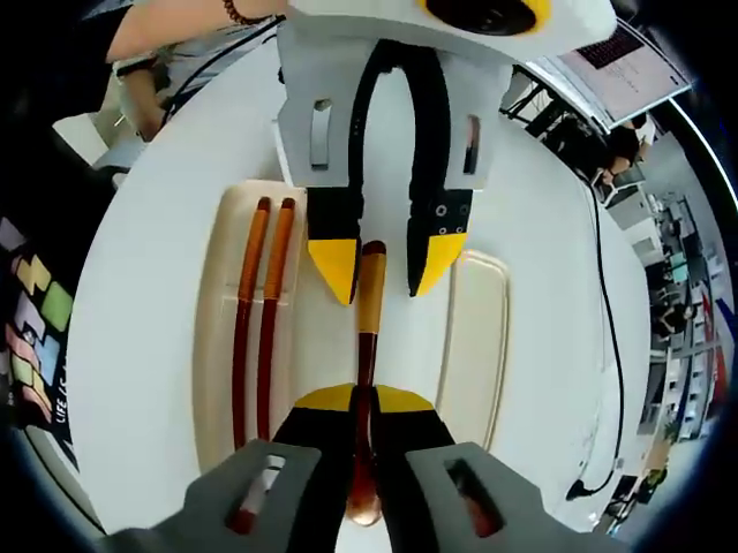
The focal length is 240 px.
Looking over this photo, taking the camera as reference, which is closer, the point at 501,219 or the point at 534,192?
the point at 501,219

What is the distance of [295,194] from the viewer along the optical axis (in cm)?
14.1

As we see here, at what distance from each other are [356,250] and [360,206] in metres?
0.020

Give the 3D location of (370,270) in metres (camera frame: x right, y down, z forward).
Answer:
(0.003, -0.003, 0.140)

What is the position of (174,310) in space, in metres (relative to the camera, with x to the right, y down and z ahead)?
(-0.114, 0.021, 0.112)

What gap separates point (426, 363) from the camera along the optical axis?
14.1 centimetres

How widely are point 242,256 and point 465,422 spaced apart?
181 millimetres

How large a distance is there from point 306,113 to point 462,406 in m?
0.182

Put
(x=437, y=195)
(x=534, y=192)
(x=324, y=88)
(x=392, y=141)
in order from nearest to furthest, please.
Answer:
(x=324, y=88) → (x=437, y=195) → (x=392, y=141) → (x=534, y=192)

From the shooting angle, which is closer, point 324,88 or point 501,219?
point 324,88

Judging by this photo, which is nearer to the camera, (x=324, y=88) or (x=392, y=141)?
(x=324, y=88)

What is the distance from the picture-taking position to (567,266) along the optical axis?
0.683 feet

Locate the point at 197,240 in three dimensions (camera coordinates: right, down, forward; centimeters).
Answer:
(-10.6, -2.2, 12.6)

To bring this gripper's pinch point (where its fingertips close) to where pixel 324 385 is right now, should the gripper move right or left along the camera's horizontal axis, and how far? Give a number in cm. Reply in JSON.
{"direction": "left", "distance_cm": 3.4}

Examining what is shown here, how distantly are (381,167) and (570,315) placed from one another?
0.798 ft

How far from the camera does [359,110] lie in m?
0.075

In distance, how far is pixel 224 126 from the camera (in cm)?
15.2

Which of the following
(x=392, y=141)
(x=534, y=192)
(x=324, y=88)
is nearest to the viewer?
(x=324, y=88)

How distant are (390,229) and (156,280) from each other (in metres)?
0.160

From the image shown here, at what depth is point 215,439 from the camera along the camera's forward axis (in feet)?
0.316

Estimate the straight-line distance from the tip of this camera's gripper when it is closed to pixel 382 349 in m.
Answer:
0.015

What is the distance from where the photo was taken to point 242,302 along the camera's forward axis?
0.119 metres

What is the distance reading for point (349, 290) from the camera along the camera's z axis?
0.396 feet

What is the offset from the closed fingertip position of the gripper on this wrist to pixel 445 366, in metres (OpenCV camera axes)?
(0.040, 0.004, 0.015)

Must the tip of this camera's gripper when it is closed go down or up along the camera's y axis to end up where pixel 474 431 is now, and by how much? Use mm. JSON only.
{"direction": "down", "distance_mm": 57}

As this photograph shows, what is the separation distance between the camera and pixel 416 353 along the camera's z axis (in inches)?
5.57

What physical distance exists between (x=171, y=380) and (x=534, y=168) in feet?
1.384
